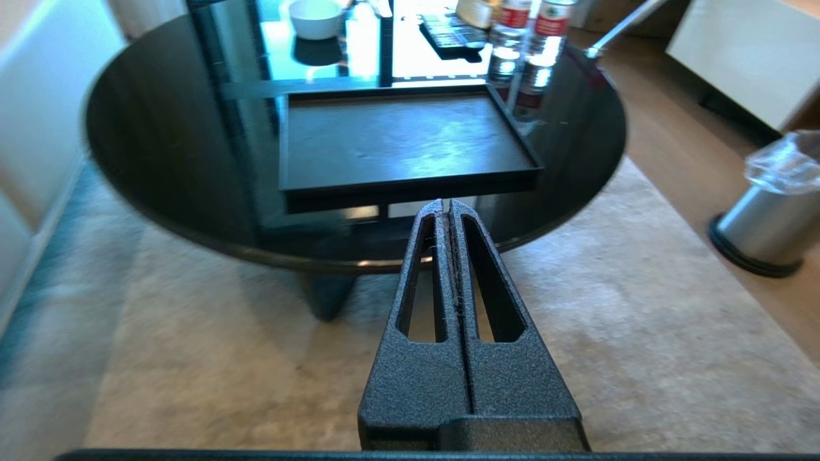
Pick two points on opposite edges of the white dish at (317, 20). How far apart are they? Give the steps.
Physical span: about 9.8 cm
Opposite edges: (291, 20), (339, 20)
Span in pixels = 339 - 291 = 48 px
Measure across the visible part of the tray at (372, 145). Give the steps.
Physical span: about 36.0 cm
Opposite edges: (280, 154), (517, 132)
Span in pixels = sqrt((517 - 280)^2 + (154 - 132)^2) = 238 px
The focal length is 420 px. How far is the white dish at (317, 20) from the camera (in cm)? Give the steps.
Distance from the camera = focal length * physical span / span in pixels = 420 * 9.8 / 48 = 85.8 cm
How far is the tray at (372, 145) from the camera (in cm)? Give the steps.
Distance from the camera = focal length * physical span / span in pixels = 420 * 36.0 / 238 = 63.5 cm
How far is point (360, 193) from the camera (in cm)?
55.3
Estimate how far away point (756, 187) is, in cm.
101.9
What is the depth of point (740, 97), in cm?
146.1
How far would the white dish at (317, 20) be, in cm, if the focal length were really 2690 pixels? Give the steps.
Distance from the camera = focal length * physical span / span in pixels = 2690 * 9.8 / 48 = 549.2 cm
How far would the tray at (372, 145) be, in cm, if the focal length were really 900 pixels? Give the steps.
Distance from the camera = focal length * physical span / span in pixels = 900 * 36.0 / 238 = 136.1 cm
